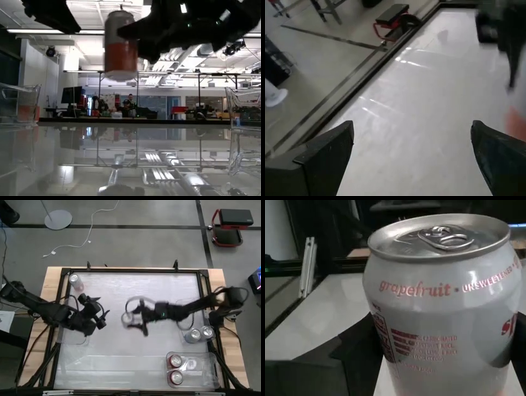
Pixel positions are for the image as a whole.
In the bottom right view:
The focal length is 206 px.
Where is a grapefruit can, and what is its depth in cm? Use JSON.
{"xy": [442, 297], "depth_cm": 6.7}
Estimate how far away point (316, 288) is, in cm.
49.5
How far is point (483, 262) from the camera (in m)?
0.07
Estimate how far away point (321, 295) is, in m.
0.47
